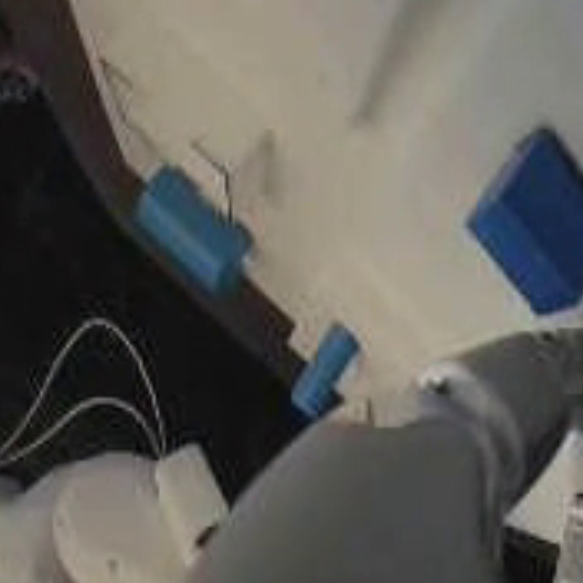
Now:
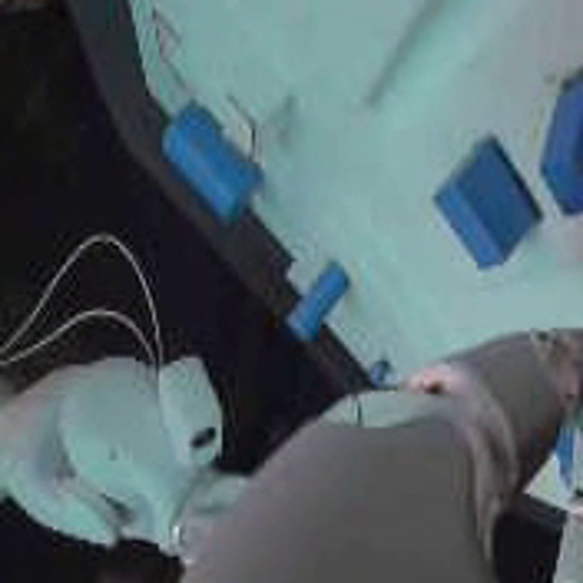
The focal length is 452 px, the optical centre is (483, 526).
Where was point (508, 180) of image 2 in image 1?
[572, 186]
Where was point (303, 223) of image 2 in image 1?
[298, 282]
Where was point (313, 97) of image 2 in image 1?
[292, 127]
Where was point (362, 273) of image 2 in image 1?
[372, 333]
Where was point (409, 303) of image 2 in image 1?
[429, 362]
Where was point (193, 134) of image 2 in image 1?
[167, 198]
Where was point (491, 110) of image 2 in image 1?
[543, 93]
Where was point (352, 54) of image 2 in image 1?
[335, 54]
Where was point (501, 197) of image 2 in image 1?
[565, 211]
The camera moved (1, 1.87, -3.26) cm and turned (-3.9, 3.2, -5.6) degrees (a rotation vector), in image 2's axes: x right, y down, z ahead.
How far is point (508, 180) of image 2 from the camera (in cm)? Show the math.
Match in image 1: (572, 186)
Lens distortion: too large to triangulate
Estimated depth ~ 9.8 cm
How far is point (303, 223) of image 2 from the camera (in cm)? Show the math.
Match in image 1: (298, 282)
Lens distortion: too large to triangulate
Estimated depth ~ 23.0 cm
